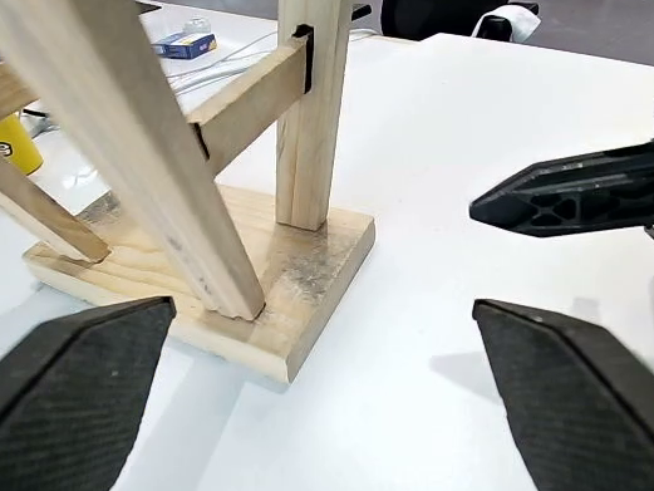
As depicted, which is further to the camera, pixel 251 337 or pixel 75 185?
pixel 75 185

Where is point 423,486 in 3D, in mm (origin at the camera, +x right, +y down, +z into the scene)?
(45, 113, 169)

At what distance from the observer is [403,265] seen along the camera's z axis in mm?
281

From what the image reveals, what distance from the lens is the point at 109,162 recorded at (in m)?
0.129

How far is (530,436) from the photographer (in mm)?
71

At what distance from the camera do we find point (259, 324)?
0.218 metres

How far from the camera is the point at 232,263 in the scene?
179 millimetres

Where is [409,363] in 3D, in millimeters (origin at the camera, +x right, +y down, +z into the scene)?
(49, 70, 219)

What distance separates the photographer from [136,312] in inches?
3.15

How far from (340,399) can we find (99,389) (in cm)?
16.1

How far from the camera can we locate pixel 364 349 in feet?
0.752

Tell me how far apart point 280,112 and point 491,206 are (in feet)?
0.359

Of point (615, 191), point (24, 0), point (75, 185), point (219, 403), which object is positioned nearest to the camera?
point (24, 0)

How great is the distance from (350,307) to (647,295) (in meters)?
0.187

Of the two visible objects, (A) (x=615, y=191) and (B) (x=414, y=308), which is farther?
(B) (x=414, y=308)

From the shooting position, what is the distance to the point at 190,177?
0.444 feet

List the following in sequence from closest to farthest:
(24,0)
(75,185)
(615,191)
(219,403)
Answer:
(24,0) → (615,191) → (219,403) → (75,185)

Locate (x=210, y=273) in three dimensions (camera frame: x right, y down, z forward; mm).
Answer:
(-56, 14, 181)

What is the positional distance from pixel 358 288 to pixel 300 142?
0.105 metres

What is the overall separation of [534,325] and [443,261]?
214 millimetres

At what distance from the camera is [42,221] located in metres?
0.235

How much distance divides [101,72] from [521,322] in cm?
11.4

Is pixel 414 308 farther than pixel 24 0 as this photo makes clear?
Yes
